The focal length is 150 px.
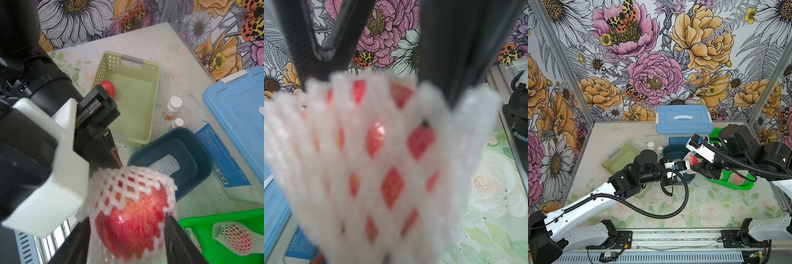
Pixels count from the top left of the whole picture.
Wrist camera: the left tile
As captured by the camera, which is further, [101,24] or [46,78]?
[101,24]

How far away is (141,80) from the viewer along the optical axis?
1.982 feet

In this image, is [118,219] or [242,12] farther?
[242,12]

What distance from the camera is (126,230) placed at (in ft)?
0.305

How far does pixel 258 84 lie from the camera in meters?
0.431

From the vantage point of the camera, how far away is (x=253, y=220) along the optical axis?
1.483ft

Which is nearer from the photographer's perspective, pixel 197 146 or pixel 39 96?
pixel 39 96

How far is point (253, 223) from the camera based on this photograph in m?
0.451

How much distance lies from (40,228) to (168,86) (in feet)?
2.048

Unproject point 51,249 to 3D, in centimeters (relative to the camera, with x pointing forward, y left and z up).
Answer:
(35.4, 20.2, -27.5)

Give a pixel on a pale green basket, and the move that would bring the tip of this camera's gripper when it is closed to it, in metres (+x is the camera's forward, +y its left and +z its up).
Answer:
(148, 69), offset (0.467, -0.062, 0.271)

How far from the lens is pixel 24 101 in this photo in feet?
0.240

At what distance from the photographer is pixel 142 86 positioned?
0.596 m

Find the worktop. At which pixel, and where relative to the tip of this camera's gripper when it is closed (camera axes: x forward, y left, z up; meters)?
(183, 57), offset (0.597, -0.232, 0.369)

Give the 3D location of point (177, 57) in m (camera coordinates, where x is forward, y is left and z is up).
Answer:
(0.686, -0.206, 0.313)

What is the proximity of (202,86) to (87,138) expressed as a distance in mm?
637

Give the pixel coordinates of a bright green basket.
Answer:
[262,219]

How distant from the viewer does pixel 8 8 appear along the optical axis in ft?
0.314

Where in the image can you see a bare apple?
(108, 87)

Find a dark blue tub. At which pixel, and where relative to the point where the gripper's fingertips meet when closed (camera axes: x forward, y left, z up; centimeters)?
[194, 160], offset (41.6, -21.3, -3.8)

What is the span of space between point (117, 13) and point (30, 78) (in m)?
0.684

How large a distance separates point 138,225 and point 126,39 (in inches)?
29.09

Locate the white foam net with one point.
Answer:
(125, 183)
